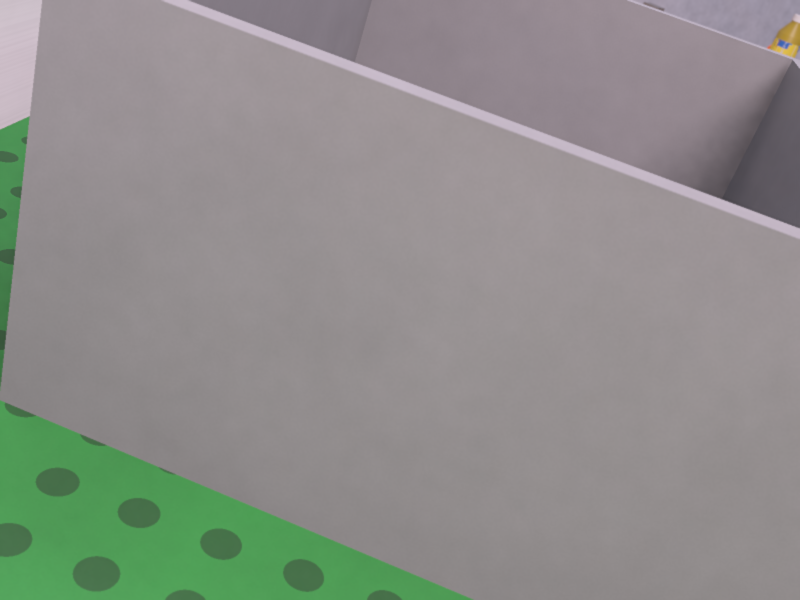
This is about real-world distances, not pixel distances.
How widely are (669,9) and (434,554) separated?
4132 millimetres

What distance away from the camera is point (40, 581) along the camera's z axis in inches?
11.44

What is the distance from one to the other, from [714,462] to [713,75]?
393 millimetres

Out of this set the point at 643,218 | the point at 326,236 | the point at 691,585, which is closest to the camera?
the point at 643,218

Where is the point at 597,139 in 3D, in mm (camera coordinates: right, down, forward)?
(140, -113, 647)

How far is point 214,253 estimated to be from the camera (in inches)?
12.00

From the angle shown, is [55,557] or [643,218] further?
[55,557]

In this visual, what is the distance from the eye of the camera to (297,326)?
1.013ft

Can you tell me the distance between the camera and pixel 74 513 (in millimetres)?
318

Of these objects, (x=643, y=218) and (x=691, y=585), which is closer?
(x=643, y=218)

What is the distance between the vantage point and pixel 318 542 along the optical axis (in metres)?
0.341

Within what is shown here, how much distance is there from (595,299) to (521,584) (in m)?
0.116

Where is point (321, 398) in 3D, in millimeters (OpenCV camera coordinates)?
(-27, 34, 318)

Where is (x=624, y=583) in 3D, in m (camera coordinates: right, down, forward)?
(0.078, 0.099, 0.320)

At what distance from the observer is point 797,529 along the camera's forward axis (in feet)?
0.966

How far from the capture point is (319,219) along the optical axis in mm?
290

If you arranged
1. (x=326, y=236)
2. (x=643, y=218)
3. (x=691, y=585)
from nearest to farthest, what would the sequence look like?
1. (x=643, y=218)
2. (x=326, y=236)
3. (x=691, y=585)

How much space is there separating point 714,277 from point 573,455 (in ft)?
0.251

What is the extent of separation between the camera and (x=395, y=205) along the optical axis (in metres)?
0.282

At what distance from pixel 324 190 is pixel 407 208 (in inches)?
1.06

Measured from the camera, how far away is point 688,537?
306 mm

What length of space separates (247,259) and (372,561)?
12.4 centimetres
